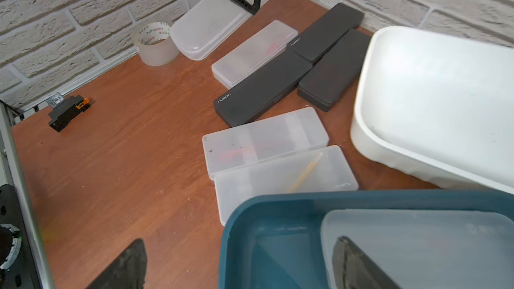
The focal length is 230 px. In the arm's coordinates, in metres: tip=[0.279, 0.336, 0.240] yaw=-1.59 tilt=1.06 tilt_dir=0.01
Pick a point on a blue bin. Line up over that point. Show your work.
Blue bin: at (279, 201)
Where the gripper would land: (251, 275)
Gap right in the picture ~ 0.034 m
Gap up in the picture ~ 0.067 m
Picture right, in the arm's axes = (cos(yaw), sin(yaw)) = (cos(-1.59), sin(-1.59)) = (-0.019, -1.000)
Picture up, in the arm's axes = (-sin(yaw), cos(yaw)) = (1.000, -0.019)
Move = gap right * picture right + gap up * picture up = 0.034 * (-0.019, -1.000) + 0.067 * (1.000, -0.019) = (0.066, -0.035) m
Goal = tip + move = (0.279, 0.336) + (0.066, -0.035) = (0.345, 0.301) m
Distance to move = sqrt(0.066**2 + (-0.035)**2) = 0.075 m
Lined up to begin with (within 0.02 m)? 0.075 >= 0.02, so no
